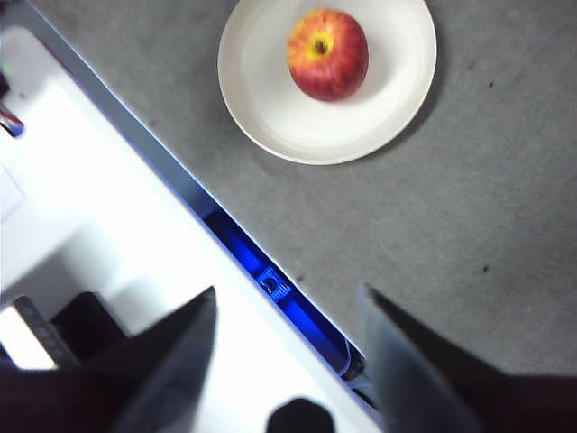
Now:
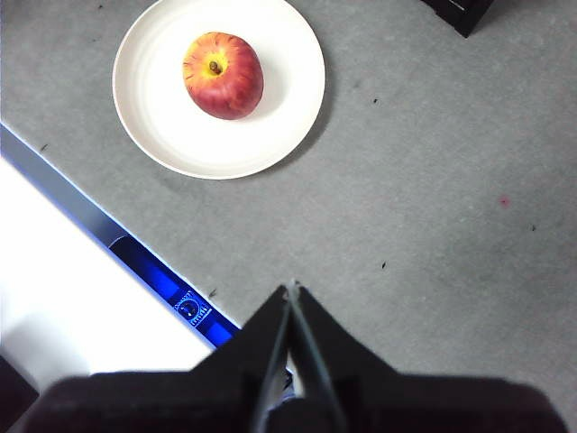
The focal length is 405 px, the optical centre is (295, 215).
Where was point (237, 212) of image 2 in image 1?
[330, 198]
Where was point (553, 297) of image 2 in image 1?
out of view
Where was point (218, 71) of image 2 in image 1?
[323, 51]
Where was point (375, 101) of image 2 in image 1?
[491, 85]
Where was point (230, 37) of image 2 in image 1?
[338, 14]
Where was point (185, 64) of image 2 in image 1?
[290, 43]
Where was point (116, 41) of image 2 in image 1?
[223, 19]
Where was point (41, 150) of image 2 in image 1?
[151, 126]
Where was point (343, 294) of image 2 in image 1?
[435, 294]
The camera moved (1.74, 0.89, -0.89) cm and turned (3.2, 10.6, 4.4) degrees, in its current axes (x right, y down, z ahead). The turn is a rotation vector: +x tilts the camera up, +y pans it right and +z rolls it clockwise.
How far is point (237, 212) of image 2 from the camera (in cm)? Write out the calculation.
In image 1: (330, 198)
Lens distortion: small
Without the rotation = (330, 198) rotated by (-3.2, -10.6, -4.4) degrees = (254, 221)
Shift in x = 254 − 237 = 17 px
Pixels from centre = 254 − 295 = -41 px
Depth = (focal length × move right − pixels from centre × move ahead) ÷ shift = (405 × 1.74 − (-41) × (-0.89)) ÷ 17 = (704.7 − 36.49) ÷ 17 = 668.21 ÷ 17 = 39.3 cm
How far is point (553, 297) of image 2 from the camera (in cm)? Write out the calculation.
In image 1: out of view, so can't triangulate
Estimated depth ≈ 38.0 cm
